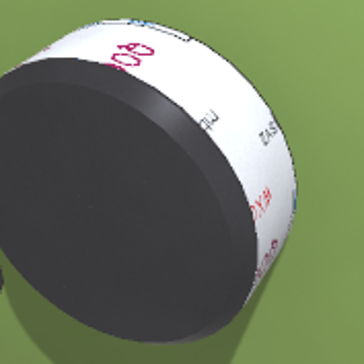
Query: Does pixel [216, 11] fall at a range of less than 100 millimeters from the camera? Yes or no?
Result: No.
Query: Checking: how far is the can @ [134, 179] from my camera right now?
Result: 184 millimeters.
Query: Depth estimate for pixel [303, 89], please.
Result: 191 millimeters.
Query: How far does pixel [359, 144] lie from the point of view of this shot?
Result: 191 millimeters.
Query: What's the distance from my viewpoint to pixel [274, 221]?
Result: 190 millimeters.
